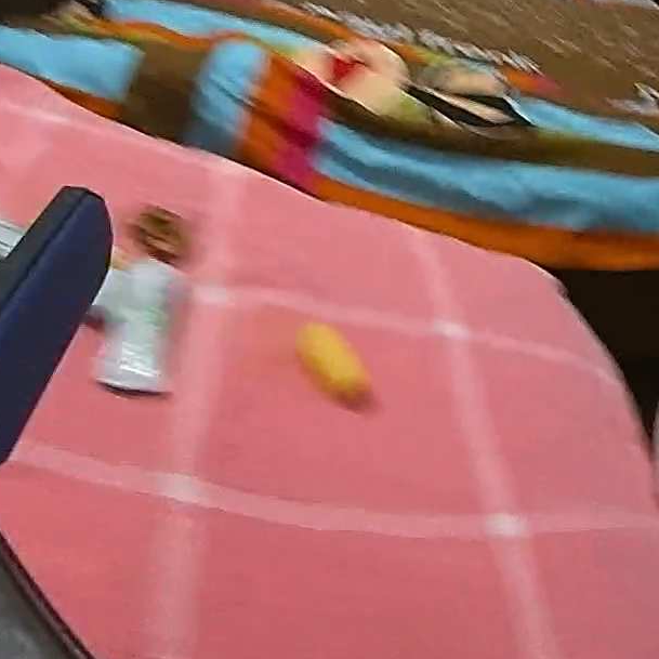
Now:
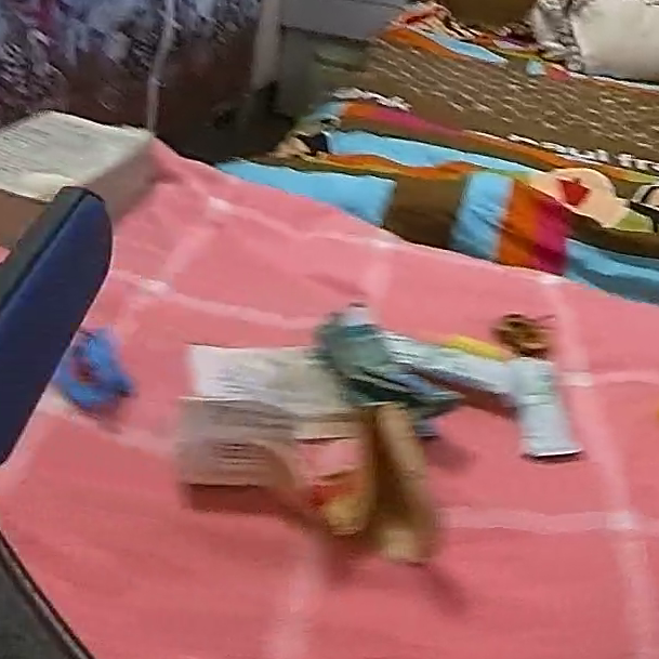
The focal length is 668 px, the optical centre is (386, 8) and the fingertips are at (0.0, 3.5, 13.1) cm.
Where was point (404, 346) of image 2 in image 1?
[3, 234]
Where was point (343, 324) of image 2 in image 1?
out of view
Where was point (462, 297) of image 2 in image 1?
[114, 182]
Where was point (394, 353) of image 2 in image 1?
out of view
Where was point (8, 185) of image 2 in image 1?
out of view
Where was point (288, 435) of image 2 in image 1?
out of view
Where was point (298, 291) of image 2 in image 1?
out of view
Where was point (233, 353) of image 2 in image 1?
out of view
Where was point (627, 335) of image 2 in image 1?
[292, 245]
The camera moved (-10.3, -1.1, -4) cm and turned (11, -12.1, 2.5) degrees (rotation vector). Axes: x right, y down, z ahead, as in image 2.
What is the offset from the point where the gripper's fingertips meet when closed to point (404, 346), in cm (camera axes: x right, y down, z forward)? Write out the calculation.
Match in image 1: (3, 234)
Lens distortion: too large to triangulate
Depth ≈ 26.0 cm
Right of the camera ≈ 0.8 cm
Down from the camera ≈ 14.5 cm
From the fingertips = (right, down, depth) - fingertips = (0.8, 14.5, 26.0) - (0.0, 3.5, 13.1) = (0.8, 11.0, 12.9) cm
Is that point where the fingertips would close? no
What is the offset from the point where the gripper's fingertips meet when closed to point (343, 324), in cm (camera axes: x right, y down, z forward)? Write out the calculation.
Match in image 1: out of view, so can't triangulate
Depth ≈ 23.5 cm
Right of the camera ≈ -1.6 cm
Down from the camera ≈ 12.1 cm
From the fingertips = (right, down, depth) - fingertips = (-1.6, 12.1, 23.5) - (0.0, 3.5, 13.1) = (-1.6, 8.6, 10.4) cm
Is that point where the fingertips would close? no
